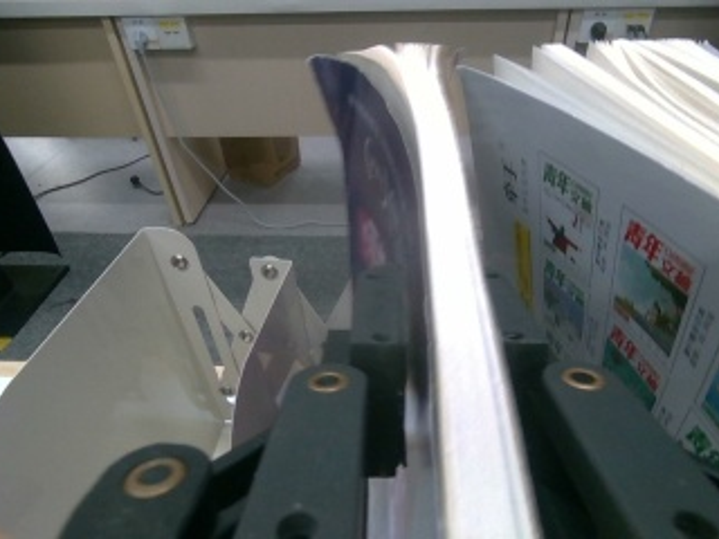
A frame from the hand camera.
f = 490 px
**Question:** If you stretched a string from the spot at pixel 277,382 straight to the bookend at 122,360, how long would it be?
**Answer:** 7.5 centimetres

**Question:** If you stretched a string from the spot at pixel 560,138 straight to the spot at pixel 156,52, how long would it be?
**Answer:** 148.0 centimetres

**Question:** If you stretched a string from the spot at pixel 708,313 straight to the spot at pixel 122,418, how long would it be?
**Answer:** 24.2 centimetres

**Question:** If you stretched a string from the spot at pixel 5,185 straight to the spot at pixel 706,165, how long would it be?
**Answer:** 151.7 centimetres

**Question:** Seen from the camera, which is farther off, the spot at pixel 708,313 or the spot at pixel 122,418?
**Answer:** the spot at pixel 122,418

